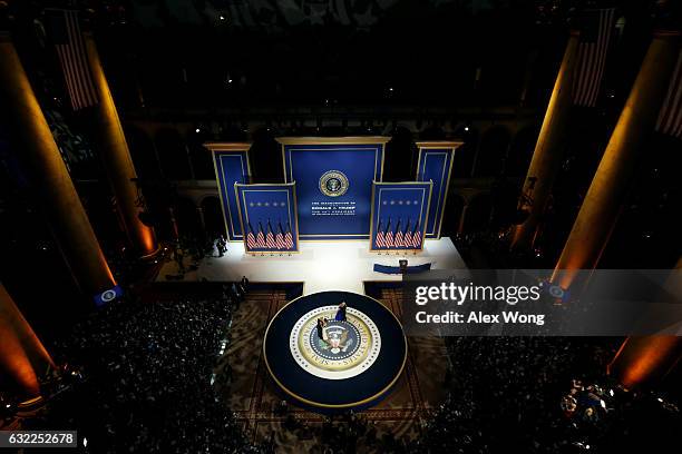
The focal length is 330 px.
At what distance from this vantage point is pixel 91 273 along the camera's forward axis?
11914 millimetres

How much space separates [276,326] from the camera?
11.2m

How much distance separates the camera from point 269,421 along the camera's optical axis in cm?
918

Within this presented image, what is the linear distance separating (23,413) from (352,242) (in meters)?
12.6

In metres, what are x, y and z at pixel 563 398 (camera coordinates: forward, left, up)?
(8.84, -5.87, -4.55)

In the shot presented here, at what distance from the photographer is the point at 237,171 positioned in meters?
14.4

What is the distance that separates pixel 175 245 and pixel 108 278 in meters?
3.54

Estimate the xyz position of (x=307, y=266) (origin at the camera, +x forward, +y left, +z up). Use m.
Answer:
(14.95, 1.52, -1.77)

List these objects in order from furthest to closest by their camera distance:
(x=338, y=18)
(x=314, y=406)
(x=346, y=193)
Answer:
(x=346, y=193)
(x=338, y=18)
(x=314, y=406)

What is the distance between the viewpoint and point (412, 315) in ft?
41.8

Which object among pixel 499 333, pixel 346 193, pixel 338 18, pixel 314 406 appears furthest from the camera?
pixel 346 193

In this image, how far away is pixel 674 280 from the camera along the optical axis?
26.9ft

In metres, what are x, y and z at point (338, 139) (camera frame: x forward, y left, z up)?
(13.77, 0.11, 3.60)

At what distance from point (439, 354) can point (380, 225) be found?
6247 millimetres

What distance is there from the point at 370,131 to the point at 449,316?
7.84 m

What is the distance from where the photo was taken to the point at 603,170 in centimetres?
1048

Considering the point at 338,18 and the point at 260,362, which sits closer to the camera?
the point at 260,362

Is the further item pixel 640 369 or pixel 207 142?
pixel 207 142

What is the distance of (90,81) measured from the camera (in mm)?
10578

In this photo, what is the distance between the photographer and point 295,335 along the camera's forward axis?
1086 centimetres

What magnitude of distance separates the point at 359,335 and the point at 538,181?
32.7 feet

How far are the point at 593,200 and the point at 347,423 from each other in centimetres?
1031
